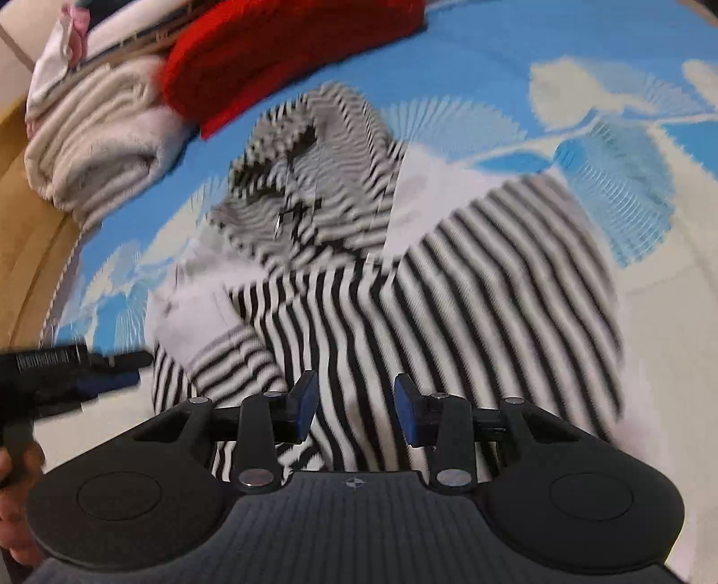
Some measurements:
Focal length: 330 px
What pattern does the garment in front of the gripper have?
Black and white stripes
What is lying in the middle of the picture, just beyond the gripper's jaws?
It is a striped hooded garment spread out on the bed.
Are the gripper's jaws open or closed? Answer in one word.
Open
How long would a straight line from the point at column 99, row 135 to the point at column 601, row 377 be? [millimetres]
984
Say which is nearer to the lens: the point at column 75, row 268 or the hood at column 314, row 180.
hood at column 314, row 180
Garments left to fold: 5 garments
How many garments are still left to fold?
5 garments
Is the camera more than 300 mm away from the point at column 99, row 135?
yes
